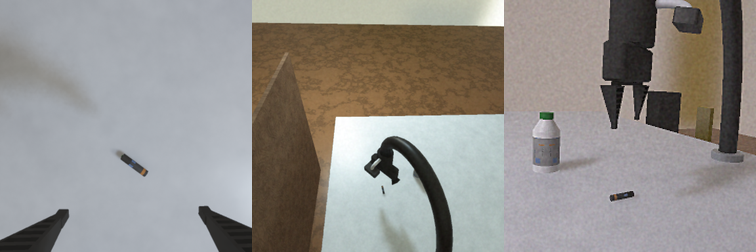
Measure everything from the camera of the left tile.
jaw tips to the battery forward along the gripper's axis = 12.0 cm
